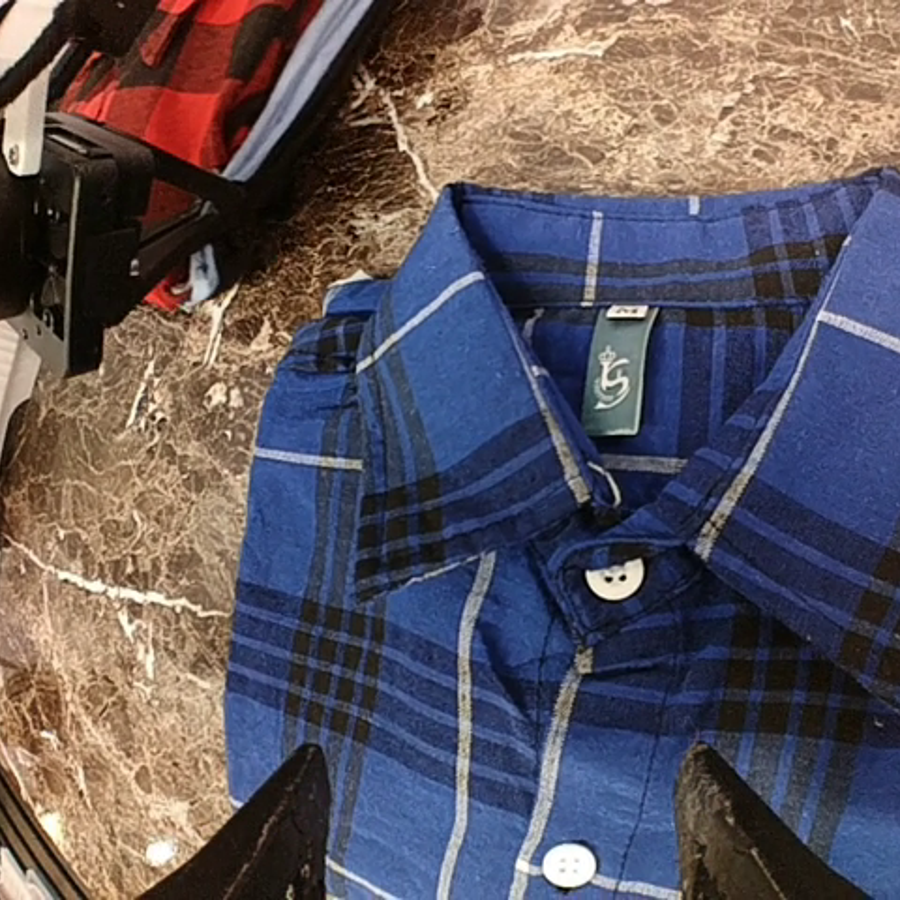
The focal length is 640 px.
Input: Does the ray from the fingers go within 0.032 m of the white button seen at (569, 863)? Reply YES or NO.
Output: NO.
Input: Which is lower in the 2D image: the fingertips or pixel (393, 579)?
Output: The fingertips.
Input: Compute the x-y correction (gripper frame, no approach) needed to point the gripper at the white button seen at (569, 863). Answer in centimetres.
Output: Right 1.6 cm, then down 5.5 cm.
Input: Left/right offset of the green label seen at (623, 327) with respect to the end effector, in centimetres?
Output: Right 3.0 cm.
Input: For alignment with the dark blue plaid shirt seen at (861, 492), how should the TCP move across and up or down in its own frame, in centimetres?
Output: Right 7.4 cm, then up 2.8 cm.
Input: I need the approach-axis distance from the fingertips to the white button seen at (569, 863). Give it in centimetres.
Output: About 1.3 cm.
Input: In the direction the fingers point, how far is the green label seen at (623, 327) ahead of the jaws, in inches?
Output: About 3.6 in.
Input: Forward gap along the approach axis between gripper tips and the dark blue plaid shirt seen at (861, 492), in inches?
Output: About 1.7 in.
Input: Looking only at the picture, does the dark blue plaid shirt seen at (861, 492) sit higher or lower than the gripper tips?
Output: Higher.
